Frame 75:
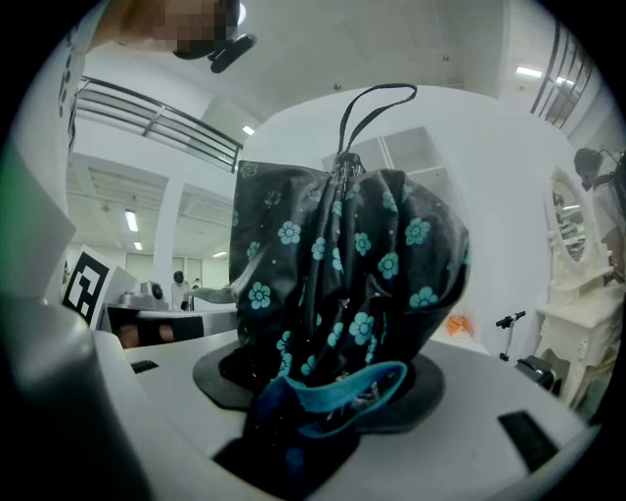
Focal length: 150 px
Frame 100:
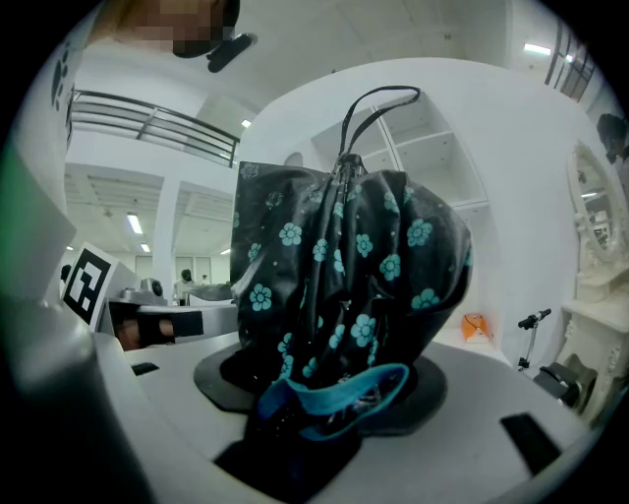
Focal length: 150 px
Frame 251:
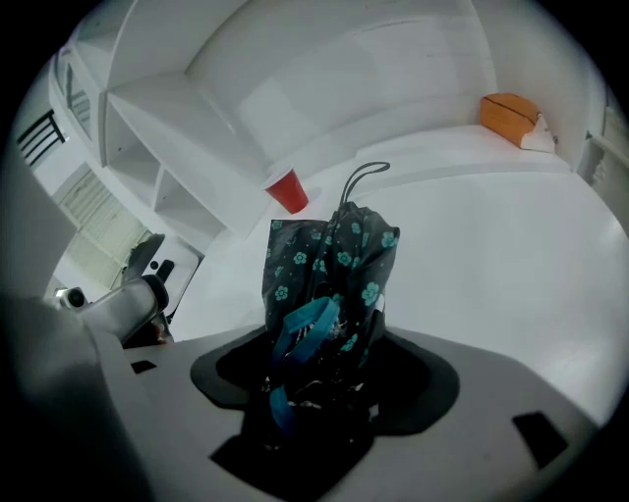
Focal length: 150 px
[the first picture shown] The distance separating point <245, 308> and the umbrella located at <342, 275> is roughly 4.7 centimeters.
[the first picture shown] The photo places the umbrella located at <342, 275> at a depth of 6.5 centimeters.
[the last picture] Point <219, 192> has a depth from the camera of 31.5 centimeters.
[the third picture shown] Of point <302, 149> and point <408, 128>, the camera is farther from point <302, 149>.
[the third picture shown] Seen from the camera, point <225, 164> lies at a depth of 33.0 centimeters.
